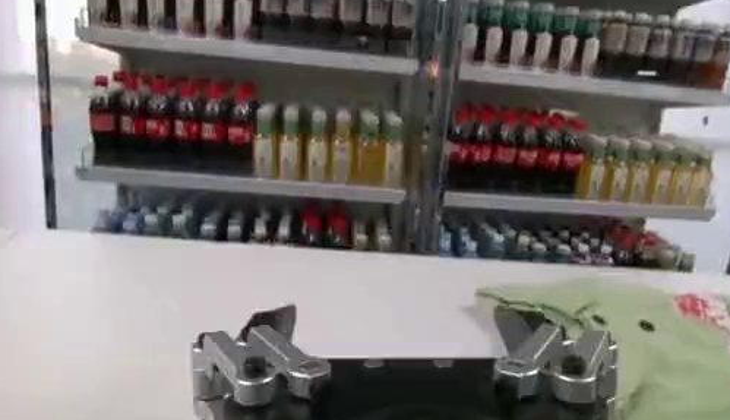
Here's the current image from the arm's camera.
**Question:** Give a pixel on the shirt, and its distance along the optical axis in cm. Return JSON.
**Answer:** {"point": [663, 366], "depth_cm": 40}

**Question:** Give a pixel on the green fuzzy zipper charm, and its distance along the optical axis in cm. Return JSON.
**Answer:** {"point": null, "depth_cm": null}

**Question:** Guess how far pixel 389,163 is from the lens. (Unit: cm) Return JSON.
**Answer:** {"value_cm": 139}

